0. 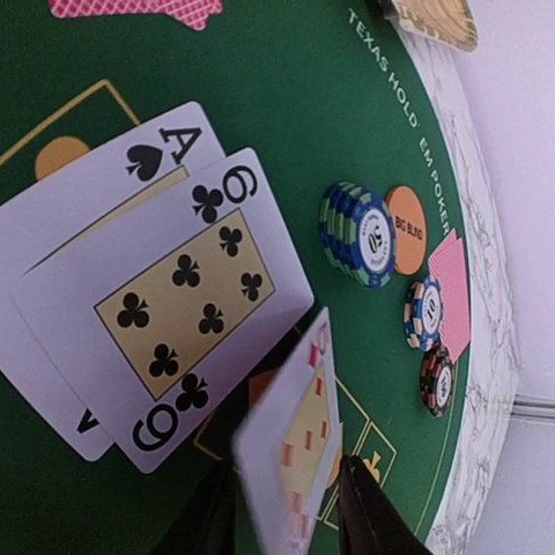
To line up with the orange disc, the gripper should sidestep right.
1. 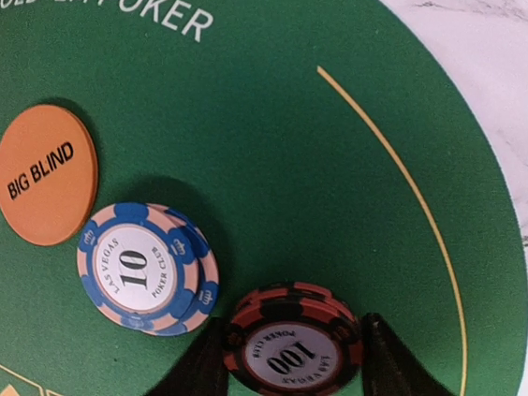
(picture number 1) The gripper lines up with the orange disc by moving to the left.
